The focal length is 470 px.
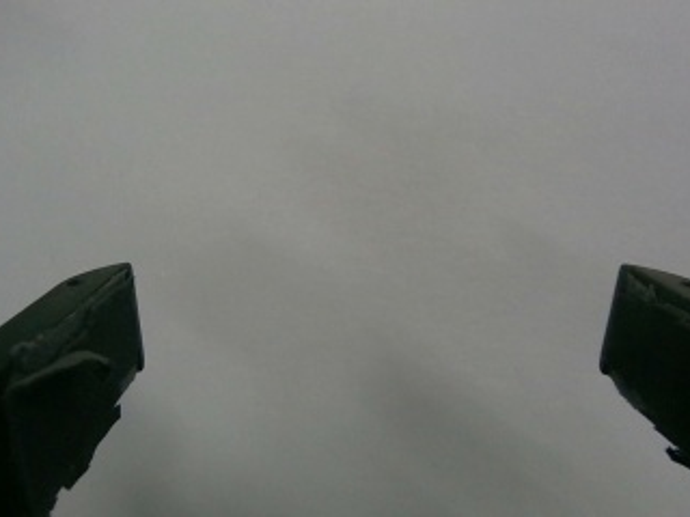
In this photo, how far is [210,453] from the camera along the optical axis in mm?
147

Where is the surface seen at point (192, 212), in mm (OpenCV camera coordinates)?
(-59, -18, 181)

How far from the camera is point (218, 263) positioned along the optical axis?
0.564 feet

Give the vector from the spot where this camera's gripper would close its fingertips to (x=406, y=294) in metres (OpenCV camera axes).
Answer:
(0.018, 0.006, 0.054)

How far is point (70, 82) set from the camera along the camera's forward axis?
0.685 feet

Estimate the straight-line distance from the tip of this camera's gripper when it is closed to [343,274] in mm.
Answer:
57

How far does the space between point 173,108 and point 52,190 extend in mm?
60

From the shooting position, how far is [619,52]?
209mm

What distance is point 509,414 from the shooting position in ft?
0.494

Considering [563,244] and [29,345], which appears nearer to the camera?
[29,345]

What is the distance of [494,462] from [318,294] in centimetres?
7.8

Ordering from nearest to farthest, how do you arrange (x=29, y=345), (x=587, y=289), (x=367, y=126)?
1. (x=29, y=345)
2. (x=587, y=289)
3. (x=367, y=126)

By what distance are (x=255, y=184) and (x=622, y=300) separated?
137 mm

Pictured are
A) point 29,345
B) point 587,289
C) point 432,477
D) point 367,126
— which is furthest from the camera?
point 367,126

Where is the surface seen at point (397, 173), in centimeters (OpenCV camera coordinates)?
(2.1, -3.4, 18.6)

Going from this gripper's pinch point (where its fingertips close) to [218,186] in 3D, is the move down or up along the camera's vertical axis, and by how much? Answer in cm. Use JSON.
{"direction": "up", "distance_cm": 3.5}

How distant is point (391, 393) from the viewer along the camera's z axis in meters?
0.154

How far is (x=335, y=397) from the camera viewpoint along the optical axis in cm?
15.3

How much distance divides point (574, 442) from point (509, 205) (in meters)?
0.084

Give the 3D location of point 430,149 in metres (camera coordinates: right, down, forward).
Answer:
(0.034, -0.044, 0.191)

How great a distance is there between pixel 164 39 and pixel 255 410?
0.581 feet

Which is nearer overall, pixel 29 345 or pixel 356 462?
pixel 29 345

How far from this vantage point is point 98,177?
0.188m

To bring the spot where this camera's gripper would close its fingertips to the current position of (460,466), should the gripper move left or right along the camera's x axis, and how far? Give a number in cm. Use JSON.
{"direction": "right", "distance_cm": 3.1}

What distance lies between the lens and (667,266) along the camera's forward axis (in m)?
0.170

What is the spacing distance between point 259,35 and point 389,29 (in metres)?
0.061

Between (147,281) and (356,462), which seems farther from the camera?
(147,281)
